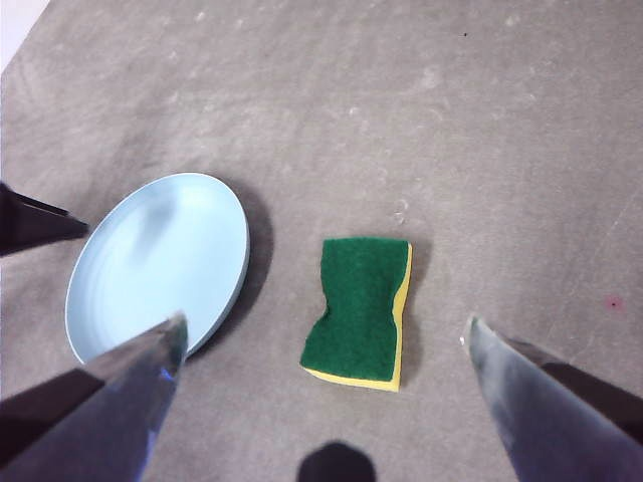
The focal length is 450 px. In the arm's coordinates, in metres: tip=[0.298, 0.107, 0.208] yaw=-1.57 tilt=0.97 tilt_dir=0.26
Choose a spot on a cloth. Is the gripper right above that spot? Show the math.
Cloth: pixel (357, 306)
Going straight down, the gripper lands at: (434, 434)
Gap right in the picture ≈ -0.038 m
Gap up in the picture ≈ 0.077 m
Picture right, in the arm's axes = (cos(yaw), sin(yaw)) = (cos(-1.57), sin(-1.57)) = (0.001, -1.000)
Picture up, in the arm's axes = (-sin(yaw), cos(yaw)) = (1.000, 0.001)
Move = gap right × picture right + gap up × picture up = -0.038 × (0.001, -1.000) + 0.077 × (1.000, 0.001) = (0.077, 0.038) m
Goal = tip + move = (0.298, 0.107) + (0.077, 0.038) = (0.375, 0.145) m
Length of the move = √(0.077² + 0.038²) = 0.086 m
Lined up (within 0.02 m)? 0.086 ≥ 0.02, so no
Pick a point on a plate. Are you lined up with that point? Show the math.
Plate: pixel (162, 261)
Going straight down, the gripper lands at: (434, 434)
Gap right in the picture ≈ -0.245 m
Gap up in the picture ≈ 0.166 m
Picture right, in the arm's axes = (cos(yaw), sin(yaw)) = (cos(-1.57), sin(-1.57)) = (0.001, -1.000)
Picture up, in the arm's axes = (-sin(yaw), cos(yaw)) = (1.000, 0.001)
Move = gap right × picture right + gap up × picture up = -0.245 × (0.001, -1.000) + 0.166 × (1.000, 0.001) = (0.166, 0.245) m
Goal = tip + move = (0.298, 0.107) + (0.166, 0.245) = (0.464, 0.352) m
Length of the move = √(0.166² + 0.245²) = 0.296 m
Lined up (within 0.02 m)? 0.296 ≥ 0.02, so no
